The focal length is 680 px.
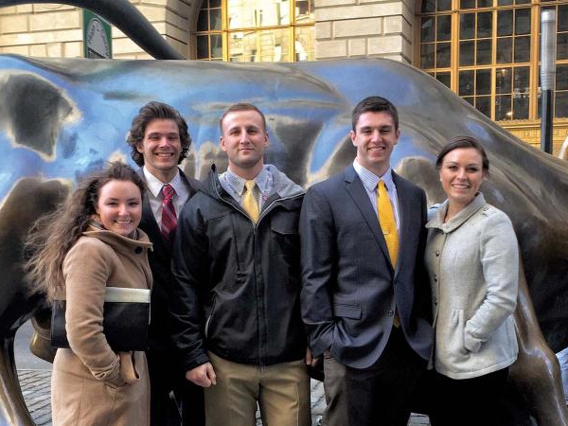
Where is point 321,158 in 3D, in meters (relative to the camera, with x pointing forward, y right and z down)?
(3.16, 0.17, -0.25)

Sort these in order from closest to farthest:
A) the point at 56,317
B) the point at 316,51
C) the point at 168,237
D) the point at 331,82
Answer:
1. the point at 56,317
2. the point at 168,237
3. the point at 331,82
4. the point at 316,51

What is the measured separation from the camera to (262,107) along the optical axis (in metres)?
3.29

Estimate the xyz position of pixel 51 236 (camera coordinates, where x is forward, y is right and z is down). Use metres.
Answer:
(2.55, -0.87, 0.09)

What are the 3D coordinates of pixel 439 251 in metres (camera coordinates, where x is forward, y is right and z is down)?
(2.51, 0.58, 0.14)

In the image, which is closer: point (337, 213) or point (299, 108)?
point (337, 213)

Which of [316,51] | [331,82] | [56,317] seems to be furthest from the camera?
[316,51]

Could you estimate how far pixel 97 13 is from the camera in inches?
147

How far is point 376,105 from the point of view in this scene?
2546mm

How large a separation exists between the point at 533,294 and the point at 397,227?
922 millimetres

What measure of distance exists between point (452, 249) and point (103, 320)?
1.27 m

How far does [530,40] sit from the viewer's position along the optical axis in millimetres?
13401

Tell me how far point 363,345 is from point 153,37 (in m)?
2.34

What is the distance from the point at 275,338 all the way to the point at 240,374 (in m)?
0.21

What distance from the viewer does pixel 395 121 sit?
2558mm

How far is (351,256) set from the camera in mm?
2516

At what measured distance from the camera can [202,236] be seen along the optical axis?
2.66 meters

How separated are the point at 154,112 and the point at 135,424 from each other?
4.07ft

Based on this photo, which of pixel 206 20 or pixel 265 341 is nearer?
pixel 265 341

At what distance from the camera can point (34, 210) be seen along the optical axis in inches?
125

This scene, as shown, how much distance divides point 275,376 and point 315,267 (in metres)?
0.49

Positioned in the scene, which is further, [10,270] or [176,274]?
[10,270]

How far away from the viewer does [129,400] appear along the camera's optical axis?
97.2 inches
